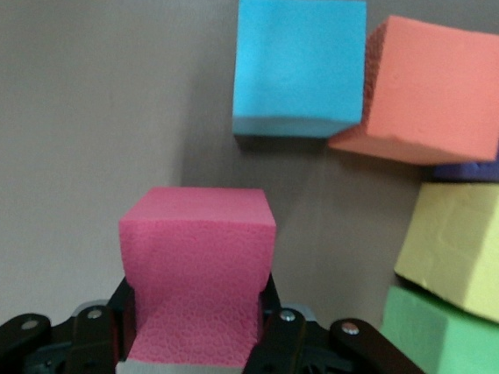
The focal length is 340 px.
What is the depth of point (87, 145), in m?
0.22
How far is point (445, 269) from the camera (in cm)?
17.1
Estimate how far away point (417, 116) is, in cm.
15.9
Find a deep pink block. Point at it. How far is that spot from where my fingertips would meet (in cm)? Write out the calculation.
Where the fingertips would meet: at (199, 295), depth ~ 16.4 cm
Deep pink block: at (197, 244), depth ~ 12.4 cm
Forward = object depth - fingertip depth = 12.4 - 16.4 = -4.0 cm
Right of the fingertips ~ 0.2 cm
Down from the fingertips ~ -3.4 cm
Distance = sqrt(forward**2 + right**2 + down**2) = sqrt((-4.0)**2 + 0.2**2 + (-3.4)**2) = 5.3 cm
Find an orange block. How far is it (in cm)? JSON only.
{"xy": [431, 100], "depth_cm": 15.9}
